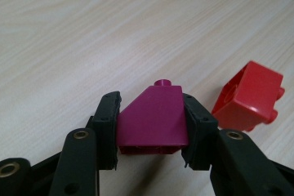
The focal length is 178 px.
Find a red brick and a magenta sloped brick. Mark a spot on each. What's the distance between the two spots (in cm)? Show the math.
Red brick: at (249, 95), depth ≈ 9.2 cm
Magenta sloped brick: at (153, 120), depth ≈ 8.7 cm
Difference across the image ≈ 5.2 cm
Depth difference = 9.2 - 8.7 = 0.5 cm
Distance = √(difference across the image² + depth difference²) = √(5.2² + 0.5²) = 5.2 cm
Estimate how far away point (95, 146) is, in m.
0.07
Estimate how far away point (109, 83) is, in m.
0.13
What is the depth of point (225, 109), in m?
0.10
